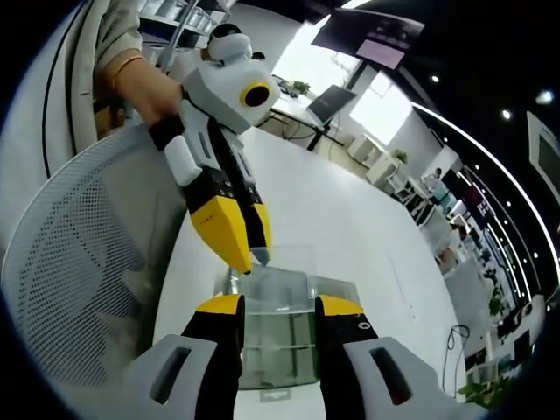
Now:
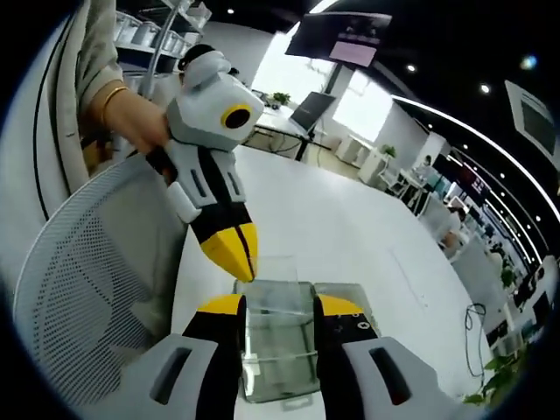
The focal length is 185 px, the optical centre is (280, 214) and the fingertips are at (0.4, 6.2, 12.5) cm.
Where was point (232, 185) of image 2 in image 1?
[243, 165]
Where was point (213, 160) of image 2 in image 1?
[223, 137]
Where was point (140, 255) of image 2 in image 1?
[137, 223]
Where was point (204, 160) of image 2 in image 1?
[213, 135]
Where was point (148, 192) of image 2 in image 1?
[153, 161]
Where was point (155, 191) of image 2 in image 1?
[161, 162]
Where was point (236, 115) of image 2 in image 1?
[256, 92]
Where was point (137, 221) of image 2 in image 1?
[139, 189]
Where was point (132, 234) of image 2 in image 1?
[132, 201]
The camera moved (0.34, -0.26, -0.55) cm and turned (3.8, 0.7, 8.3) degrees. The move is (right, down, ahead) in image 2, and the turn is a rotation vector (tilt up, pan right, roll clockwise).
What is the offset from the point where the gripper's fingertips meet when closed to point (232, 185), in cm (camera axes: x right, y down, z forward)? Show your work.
Same point in image 1: (243, 165)
Lens distortion: small
Corrected for the turn = (243, 165) rotated by (-3.8, -0.7, -8.3) degrees = (235, 184)
Shift in x = 235 - 232 = 3 px, too small to triangulate
Estimated depth ≈ 17.0 cm
Right of the camera ≈ -4.6 cm
Down from the camera ≈ -2.8 cm
From the fingertips = (right, down, depth) - fingertips = (-4.6, -2.8, 17.0) - (0.4, 6.2, 12.5) = (-5.0, -9.0, 4.5) cm
Would closing now pinch that exact spot? no
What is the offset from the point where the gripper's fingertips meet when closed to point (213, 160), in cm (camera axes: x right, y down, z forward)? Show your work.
Same point in image 1: (223, 137)
Lens distortion: small
Corrected for the turn = (223, 137) rotated by (-3.8, -0.7, -8.3) degrees = (212, 160)
Shift in x = 212 - 213 = -1 px, too small to triangulate
Estimated depth ≈ 16.3 cm
Right of the camera ≈ -6.4 cm
Down from the camera ≈ -5.1 cm
From the fingertips = (right, down, depth) - fingertips = (-6.4, -5.1, 16.3) - (0.4, 6.2, 12.5) = (-6.8, -11.3, 3.8) cm
Would closing now pinch that exact spot? no
